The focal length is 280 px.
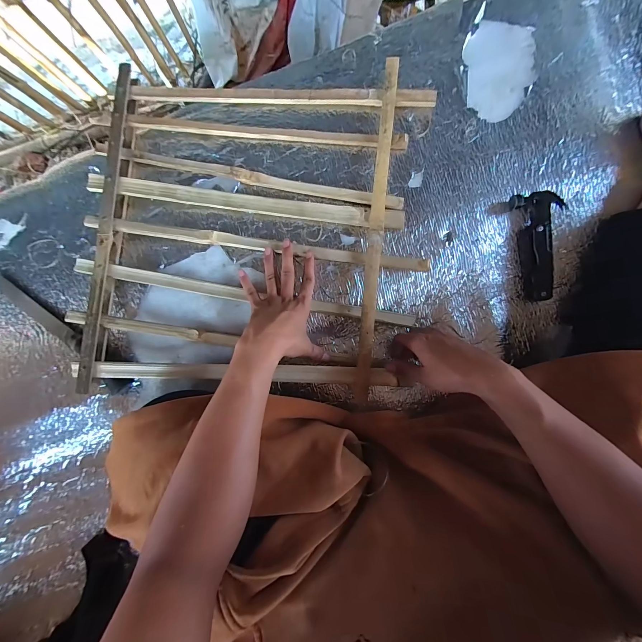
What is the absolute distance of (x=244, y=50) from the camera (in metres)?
0.930

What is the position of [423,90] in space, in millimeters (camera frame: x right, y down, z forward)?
(153, -346, 426)

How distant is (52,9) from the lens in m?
0.834

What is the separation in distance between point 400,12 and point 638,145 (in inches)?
41.64

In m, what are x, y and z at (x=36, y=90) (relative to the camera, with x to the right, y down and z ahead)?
(-1.046, -0.848, 1.044)

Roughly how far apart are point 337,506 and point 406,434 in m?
0.119

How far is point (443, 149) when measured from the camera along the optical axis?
436 millimetres

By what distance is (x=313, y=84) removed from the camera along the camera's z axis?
44.9 centimetres

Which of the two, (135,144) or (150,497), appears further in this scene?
(135,144)

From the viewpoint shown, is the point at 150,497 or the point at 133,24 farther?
the point at 133,24

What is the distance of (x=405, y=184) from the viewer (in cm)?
43.8

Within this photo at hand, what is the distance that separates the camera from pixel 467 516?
30.0 centimetres

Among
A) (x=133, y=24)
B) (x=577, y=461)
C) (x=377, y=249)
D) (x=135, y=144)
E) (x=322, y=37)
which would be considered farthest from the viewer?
(x=133, y=24)

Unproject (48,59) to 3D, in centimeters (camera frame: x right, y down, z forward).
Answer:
(-91.7, -88.0, 95.5)

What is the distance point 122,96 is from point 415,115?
1.517ft

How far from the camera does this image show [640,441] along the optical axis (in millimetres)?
288

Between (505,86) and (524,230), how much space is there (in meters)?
0.218

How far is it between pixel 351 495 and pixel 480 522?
0.443 feet

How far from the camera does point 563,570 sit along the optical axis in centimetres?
26.3

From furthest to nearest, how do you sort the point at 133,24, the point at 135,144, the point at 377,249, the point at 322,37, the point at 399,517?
the point at 133,24 > the point at 322,37 > the point at 135,144 > the point at 377,249 > the point at 399,517

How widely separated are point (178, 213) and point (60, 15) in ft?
3.372

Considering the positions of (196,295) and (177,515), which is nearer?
(177,515)

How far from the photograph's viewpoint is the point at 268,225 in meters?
0.449
